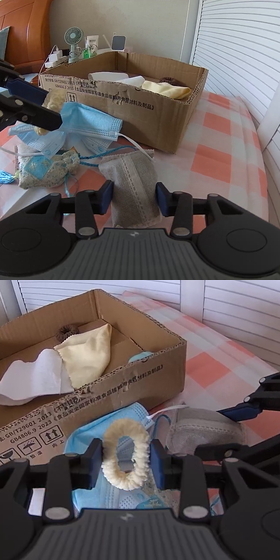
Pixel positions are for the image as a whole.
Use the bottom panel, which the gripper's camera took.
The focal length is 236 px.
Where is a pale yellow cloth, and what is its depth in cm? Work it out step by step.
Position in the image: (88, 353)
Opposite edges: (65, 366), (110, 345)
Apparent span = sqrt((110 - 65)**2 + (366 - 345)**2) = 50 px
Actual span ~ 7.0 cm
Distance from the camera = focal length * actual span / apparent span = 236 * 7.0 / 50 = 33.0 cm
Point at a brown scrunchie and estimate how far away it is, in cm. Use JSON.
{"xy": [66, 332], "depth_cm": 40.3}
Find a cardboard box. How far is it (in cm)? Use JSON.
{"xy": [116, 391], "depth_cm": 22.2}
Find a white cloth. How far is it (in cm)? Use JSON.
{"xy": [31, 378], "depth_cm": 29.4}
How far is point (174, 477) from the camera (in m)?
0.096
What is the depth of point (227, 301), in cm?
39.5
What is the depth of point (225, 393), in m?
0.281
